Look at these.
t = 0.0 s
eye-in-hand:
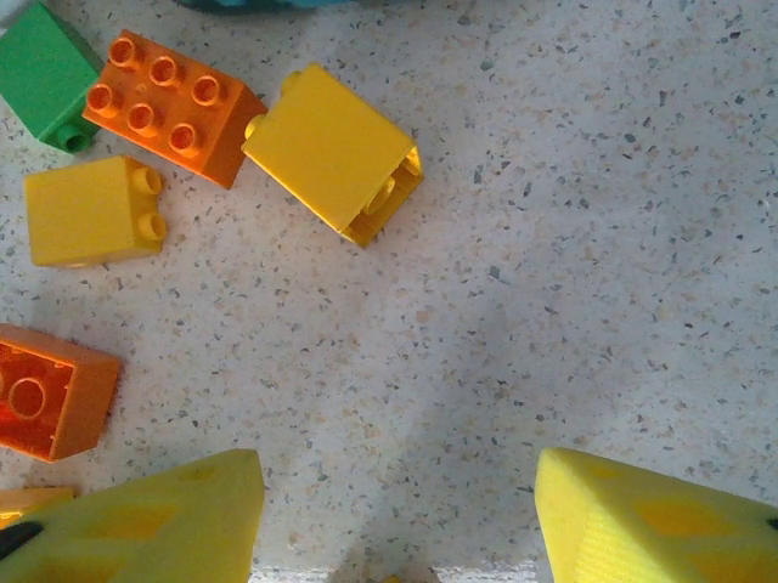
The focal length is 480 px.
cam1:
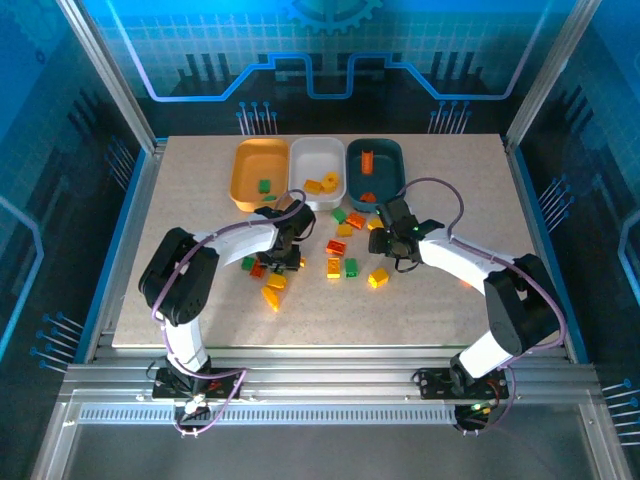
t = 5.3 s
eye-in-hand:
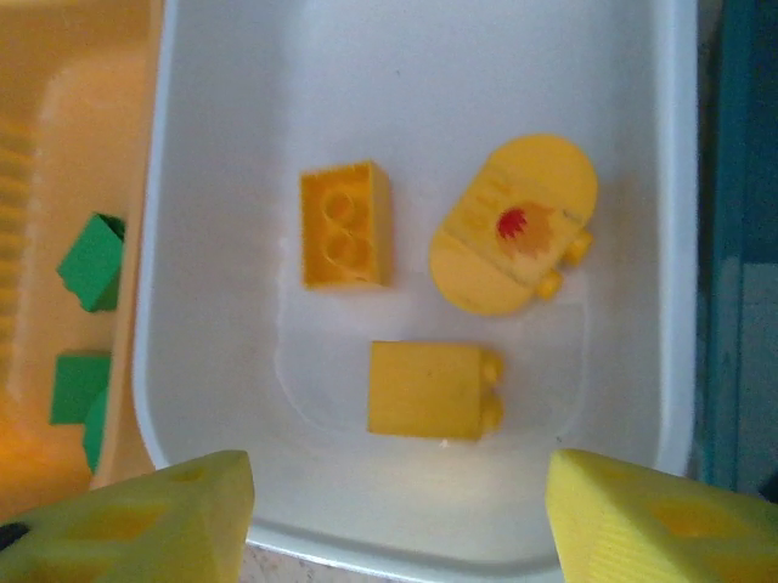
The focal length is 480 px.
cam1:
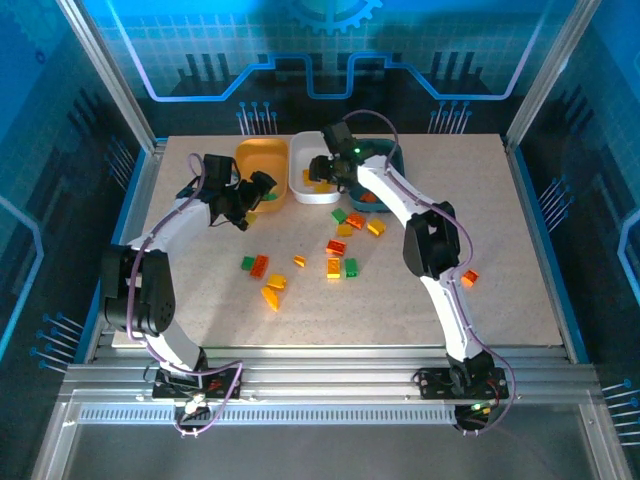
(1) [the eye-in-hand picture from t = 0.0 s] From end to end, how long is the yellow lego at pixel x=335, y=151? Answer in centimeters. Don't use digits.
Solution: Five centimetres
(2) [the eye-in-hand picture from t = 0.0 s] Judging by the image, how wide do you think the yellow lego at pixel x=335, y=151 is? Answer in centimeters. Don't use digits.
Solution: Three centimetres
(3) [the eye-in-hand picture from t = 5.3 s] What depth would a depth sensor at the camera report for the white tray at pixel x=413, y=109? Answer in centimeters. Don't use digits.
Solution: Twenty centimetres
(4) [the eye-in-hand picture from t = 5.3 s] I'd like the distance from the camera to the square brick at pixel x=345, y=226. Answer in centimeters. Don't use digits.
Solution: Eighteen centimetres
